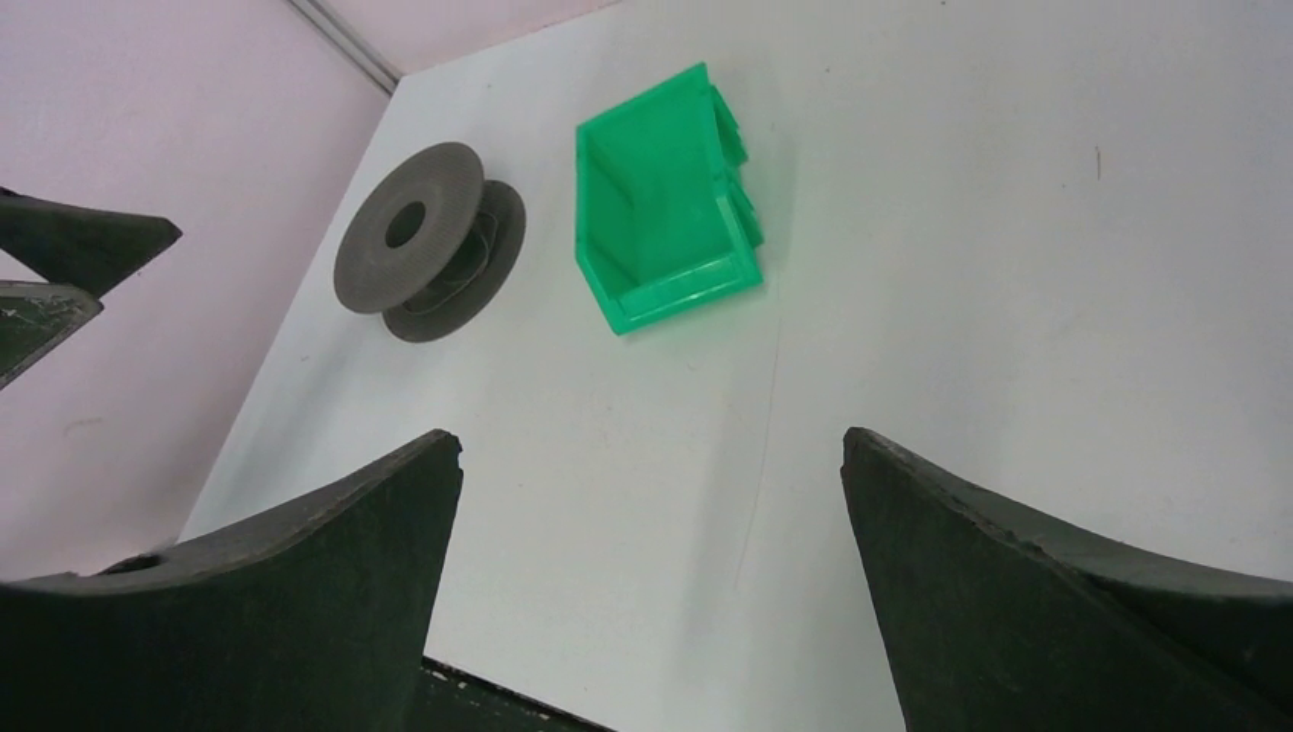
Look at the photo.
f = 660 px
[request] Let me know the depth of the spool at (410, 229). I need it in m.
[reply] The spool at (410, 229) sits about 0.665 m away.
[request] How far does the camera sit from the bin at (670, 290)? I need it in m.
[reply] I'd estimate 0.470 m.
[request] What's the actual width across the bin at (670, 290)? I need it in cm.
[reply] I'd estimate 12.6 cm.
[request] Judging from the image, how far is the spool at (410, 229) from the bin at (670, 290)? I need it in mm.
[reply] About 335 mm, straight-line.
